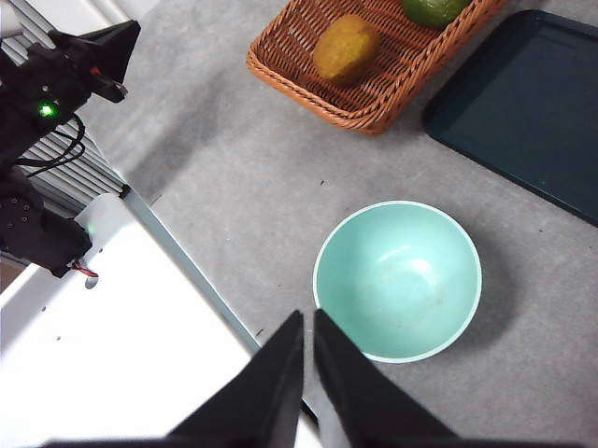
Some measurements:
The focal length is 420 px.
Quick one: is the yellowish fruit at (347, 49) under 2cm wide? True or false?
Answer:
false
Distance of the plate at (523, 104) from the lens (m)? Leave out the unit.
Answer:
0.378
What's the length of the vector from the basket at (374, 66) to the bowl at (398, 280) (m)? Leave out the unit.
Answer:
0.238
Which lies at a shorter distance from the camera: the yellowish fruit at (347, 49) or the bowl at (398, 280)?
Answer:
bowl
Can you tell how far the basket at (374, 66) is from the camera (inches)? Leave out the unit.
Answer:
17.9
